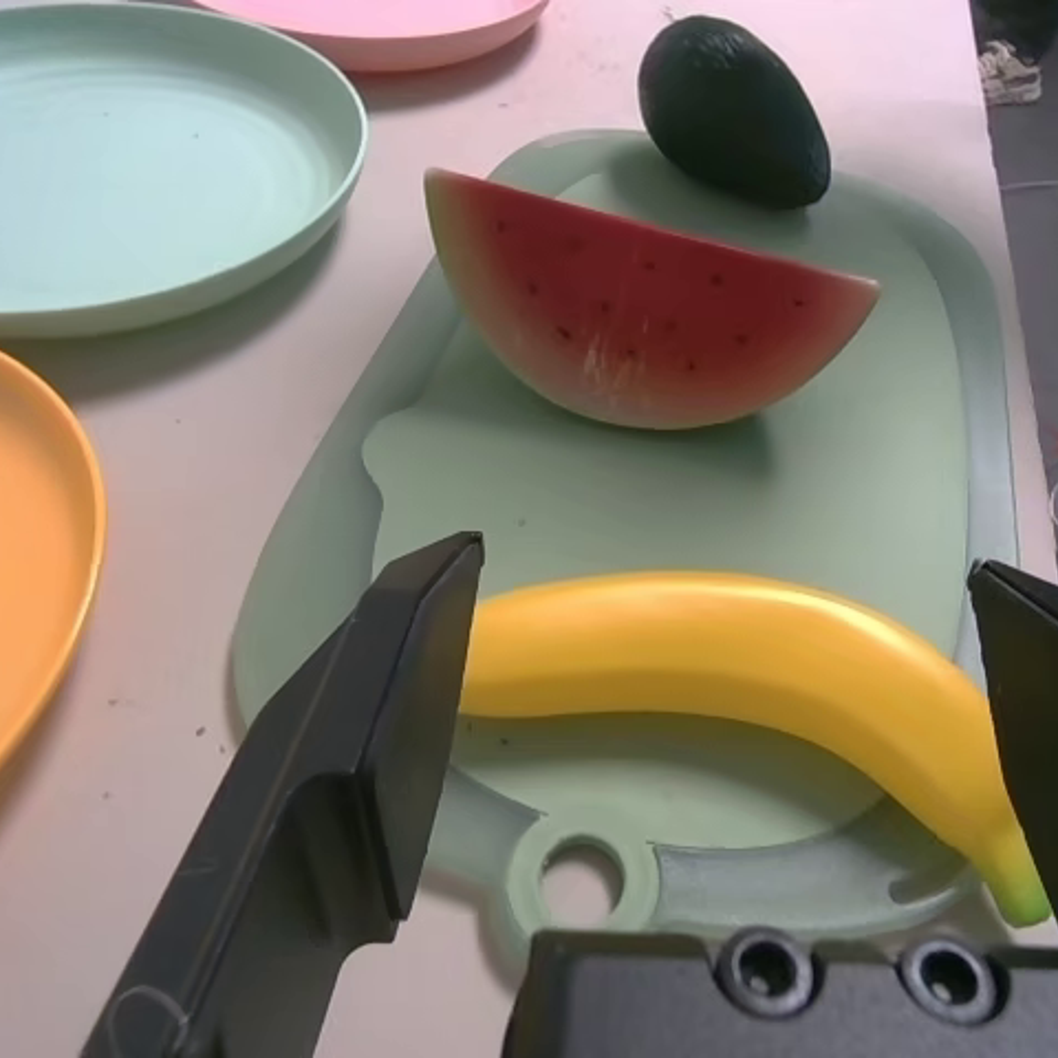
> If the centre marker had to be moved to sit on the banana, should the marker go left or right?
right
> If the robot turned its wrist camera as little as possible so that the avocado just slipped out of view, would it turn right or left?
left
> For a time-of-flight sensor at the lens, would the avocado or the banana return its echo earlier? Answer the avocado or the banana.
the banana
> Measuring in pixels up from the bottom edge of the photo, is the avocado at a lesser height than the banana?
no
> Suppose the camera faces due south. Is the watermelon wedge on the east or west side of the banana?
east
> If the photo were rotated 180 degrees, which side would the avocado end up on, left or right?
left
